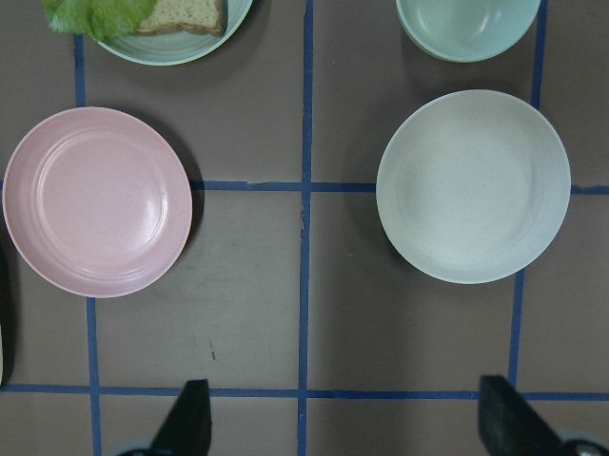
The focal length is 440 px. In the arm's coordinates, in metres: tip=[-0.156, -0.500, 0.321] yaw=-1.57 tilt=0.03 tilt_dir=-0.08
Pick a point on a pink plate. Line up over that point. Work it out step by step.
Pink plate: pixel (98, 199)
Where the gripper would land: (320, 255)
Offset right in the picture ≈ -0.242 m
Offset up in the picture ≈ 0.068 m
Picture right, in the arm's axes = (cos(yaw), sin(yaw)) = (cos(-1.57), sin(-1.57)) = (0.001, -1.000)
Picture up, in the arm's axes = (-sin(yaw), cos(yaw)) = (1.000, 0.001)
Move = offset right * picture right + offset up * picture up = -0.242 * (0.001, -1.000) + 0.068 * (1.000, 0.001) = (0.068, 0.242) m
New position = tip + move = (-0.156, -0.500) + (0.068, 0.242) = (-0.088, -0.258) m
Distance to move = sqrt(0.068^2 + 0.242^2) = 0.251 m
Already lined up (within 0.02 m)? 0.251 >= 0.02, so no
